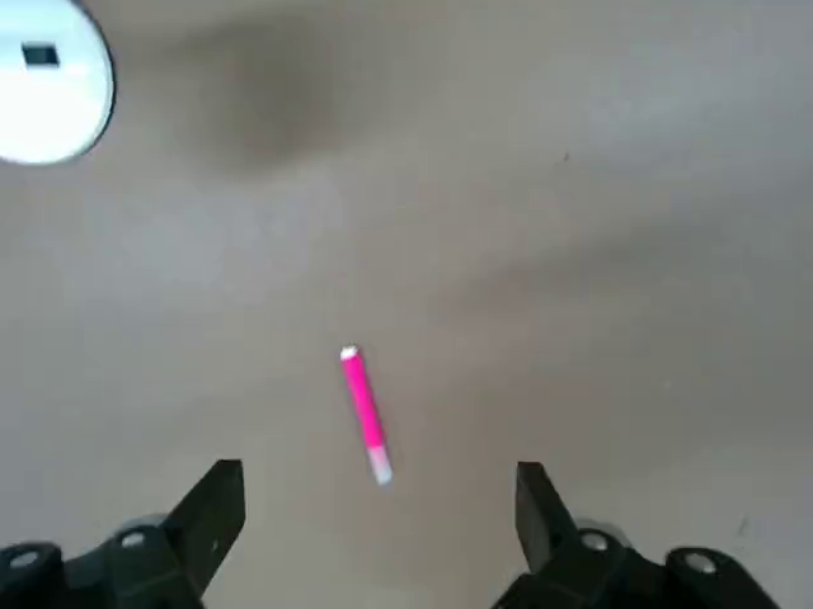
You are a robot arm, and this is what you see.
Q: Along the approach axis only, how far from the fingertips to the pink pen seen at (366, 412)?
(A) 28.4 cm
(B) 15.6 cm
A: A
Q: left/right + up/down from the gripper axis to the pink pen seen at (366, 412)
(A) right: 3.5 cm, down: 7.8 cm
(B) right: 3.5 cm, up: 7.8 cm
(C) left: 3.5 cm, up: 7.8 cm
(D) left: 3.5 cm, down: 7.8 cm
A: D
